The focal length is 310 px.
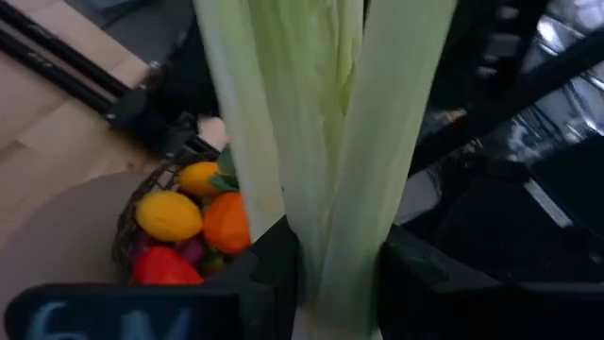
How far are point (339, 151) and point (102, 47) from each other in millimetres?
669

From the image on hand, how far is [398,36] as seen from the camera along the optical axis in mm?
67

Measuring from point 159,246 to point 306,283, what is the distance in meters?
0.327

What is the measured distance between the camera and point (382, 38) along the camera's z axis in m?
0.067

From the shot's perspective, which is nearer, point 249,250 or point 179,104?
point 249,250

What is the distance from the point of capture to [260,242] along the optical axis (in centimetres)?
7.7

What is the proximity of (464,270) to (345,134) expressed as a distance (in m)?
0.040

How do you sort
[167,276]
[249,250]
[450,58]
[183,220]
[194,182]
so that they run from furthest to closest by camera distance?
[194,182] → [183,220] → [167,276] → [450,58] → [249,250]

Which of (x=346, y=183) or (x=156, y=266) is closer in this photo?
(x=346, y=183)

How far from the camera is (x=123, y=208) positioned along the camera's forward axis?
1.461 feet

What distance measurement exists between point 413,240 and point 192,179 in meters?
0.392

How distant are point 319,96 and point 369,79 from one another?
1.3 centimetres

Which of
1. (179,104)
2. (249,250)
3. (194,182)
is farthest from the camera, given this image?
(179,104)

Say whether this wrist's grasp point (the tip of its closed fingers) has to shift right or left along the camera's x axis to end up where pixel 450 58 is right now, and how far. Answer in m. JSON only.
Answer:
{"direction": "right", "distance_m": 0.058}

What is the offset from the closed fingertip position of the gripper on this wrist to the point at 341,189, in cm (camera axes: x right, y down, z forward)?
(-0.1, -1.5, -3.2)

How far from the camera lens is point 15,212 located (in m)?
0.355

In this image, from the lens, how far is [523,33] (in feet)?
0.451

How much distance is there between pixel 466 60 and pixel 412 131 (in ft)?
0.309

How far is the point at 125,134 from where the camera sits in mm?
515

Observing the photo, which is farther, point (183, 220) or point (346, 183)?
point (183, 220)

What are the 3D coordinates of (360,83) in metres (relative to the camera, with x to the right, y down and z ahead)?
(0.013, -0.021, 0.071)

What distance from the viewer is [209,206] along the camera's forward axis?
16.09 inches

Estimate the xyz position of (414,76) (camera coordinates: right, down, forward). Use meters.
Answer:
(0.025, -0.022, 0.069)

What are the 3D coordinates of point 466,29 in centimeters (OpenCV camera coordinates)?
(7.1, -6.2, 13.2)

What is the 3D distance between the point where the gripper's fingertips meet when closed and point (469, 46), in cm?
10.4

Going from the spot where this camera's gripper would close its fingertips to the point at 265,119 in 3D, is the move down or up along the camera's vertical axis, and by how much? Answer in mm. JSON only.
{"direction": "up", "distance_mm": 33}

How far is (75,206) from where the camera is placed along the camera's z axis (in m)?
0.401
